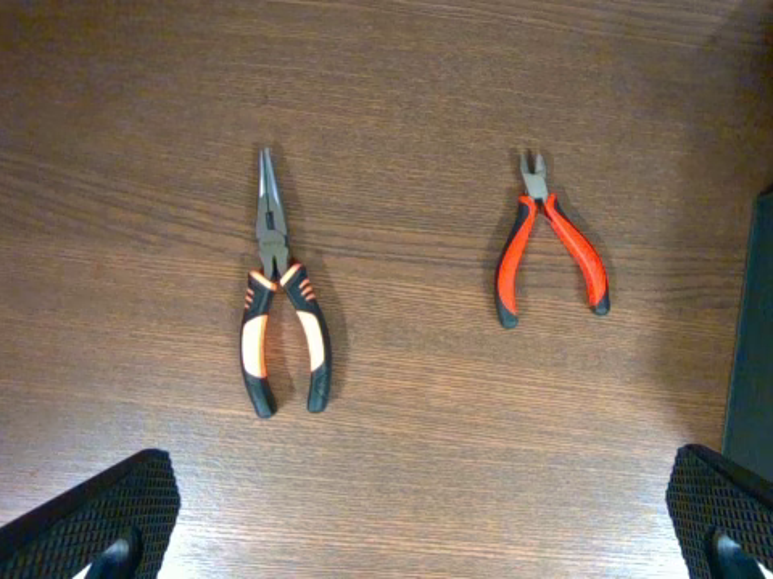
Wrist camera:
Prompt: is the long-nose pliers at pixel (284,274) more right than the gripper fingers
True or false?
Response: false

Prompt: Given the gripper's current pointing direction, how far ahead of the fingertips is the long-nose pliers at pixel (284,274)?
Response: 219 millimeters

